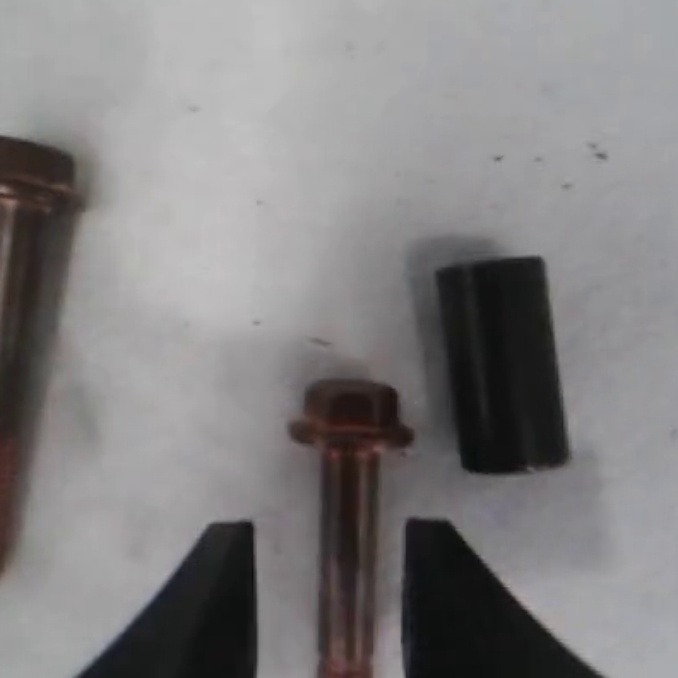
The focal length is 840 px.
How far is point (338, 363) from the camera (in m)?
0.15
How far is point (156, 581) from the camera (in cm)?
15.0
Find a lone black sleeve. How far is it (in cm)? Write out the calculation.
Pixel: (504, 363)
Edges: (488, 258), (516, 470)
Span in the image = √((516 - 488)² + (470 - 258)²) = 214 px
Real span ≈ 3.3 cm
Depth = focal length · real span / span in the image = 840 · 3.3 / 214 = 13.0 cm
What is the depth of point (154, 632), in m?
0.09
